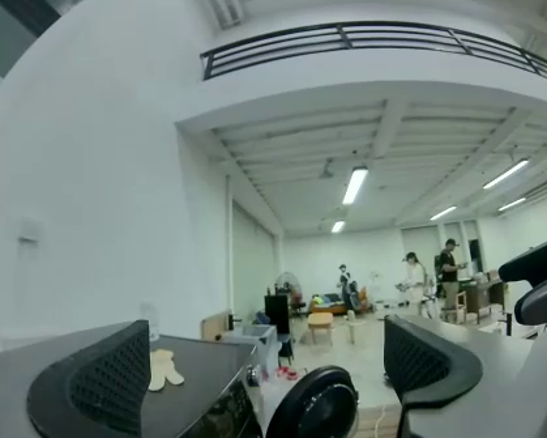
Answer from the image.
The spot at pixel column 213, row 324 — depth (m)? Round it.
Answer: 1.7
The spot at pixel column 421, row 141 — depth (m)? Round it.
Answer: 2.2
The spot at pixel column 98, row 151 — depth (m)? Round it.
Answer: 0.8
The spot at pixel column 182, row 277 — depth (m)? Round it.
Answer: 1.4
The spot at pixel column 340, row 143 — depth (m)? Round it.
Answer: 2.4
The spot at pixel column 261, row 122 — depth (m)? Round it.
Answer: 2.0
What's the z-distance of the spot at pixel column 295, row 196 from the camera (m)? Round it.
Answer: 4.0
